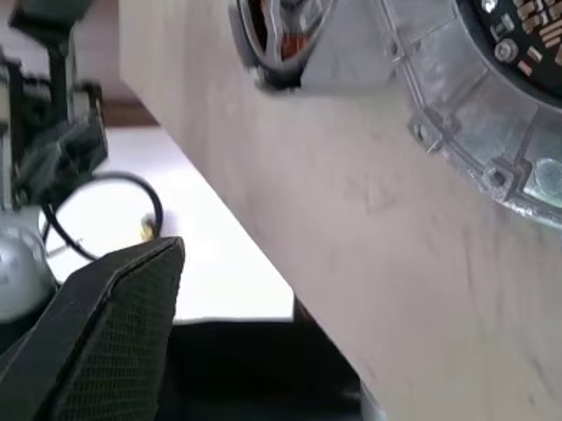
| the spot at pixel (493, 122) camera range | 4.2 in |
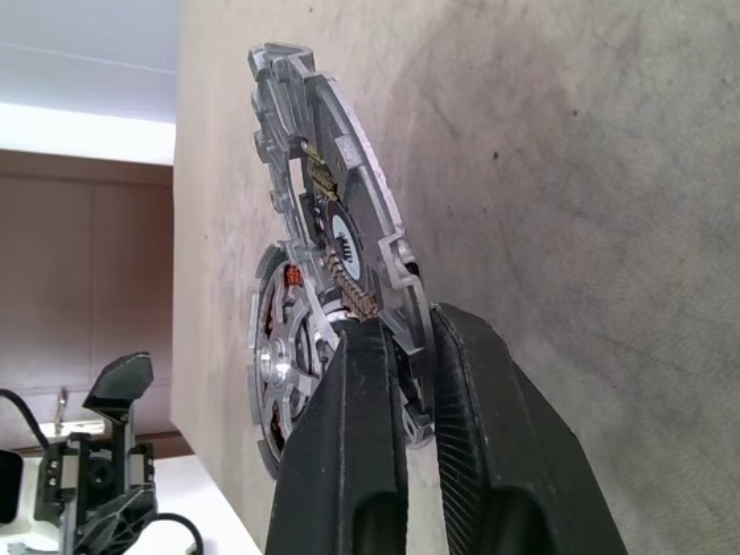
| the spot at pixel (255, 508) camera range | 13.9 in |
